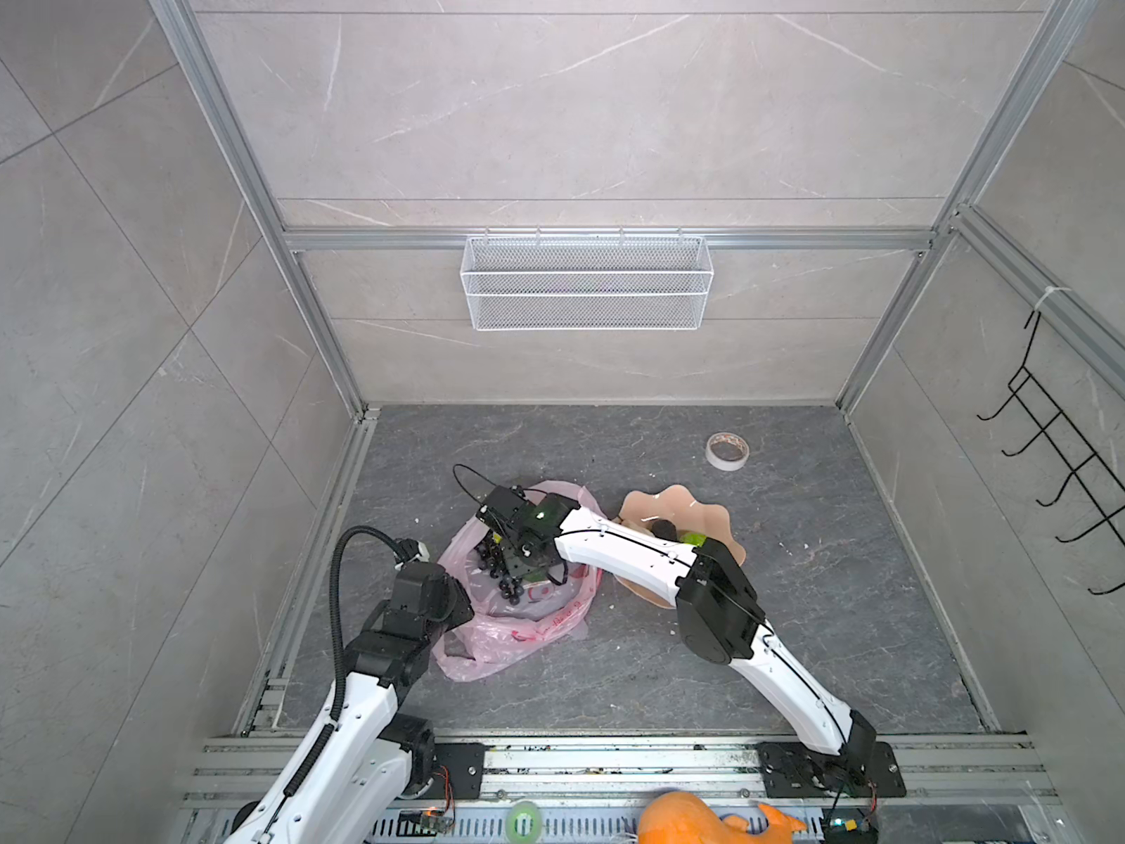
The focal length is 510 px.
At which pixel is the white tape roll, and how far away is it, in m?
(712, 461), 1.109 m
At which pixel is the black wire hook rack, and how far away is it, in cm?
(1038, 401), 75.7 cm
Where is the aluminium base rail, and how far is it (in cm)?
(223, 774), 76.3 cm
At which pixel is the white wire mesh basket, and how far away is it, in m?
(508, 292), 0.894 m
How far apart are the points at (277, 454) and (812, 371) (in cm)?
114.9
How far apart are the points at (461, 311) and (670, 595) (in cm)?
61.5
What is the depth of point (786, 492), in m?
1.076
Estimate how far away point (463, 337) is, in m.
1.124
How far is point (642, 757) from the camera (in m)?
0.774
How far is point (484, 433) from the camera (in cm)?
117.5
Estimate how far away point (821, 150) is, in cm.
83.5
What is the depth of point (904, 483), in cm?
109.3
